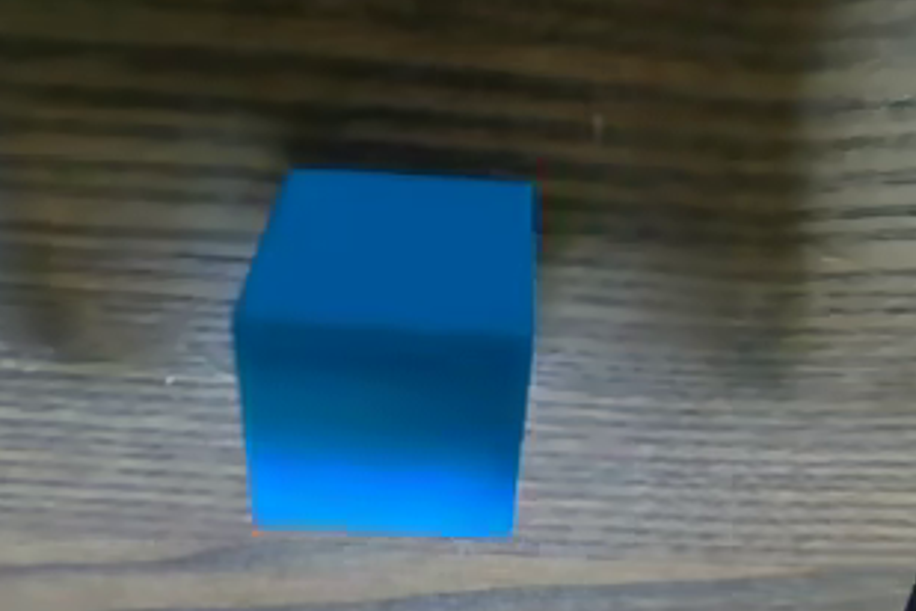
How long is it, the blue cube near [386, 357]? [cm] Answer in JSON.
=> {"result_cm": 3.6}
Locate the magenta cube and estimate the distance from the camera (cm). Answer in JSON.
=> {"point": null, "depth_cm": null}
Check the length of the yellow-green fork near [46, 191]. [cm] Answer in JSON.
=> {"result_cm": null}
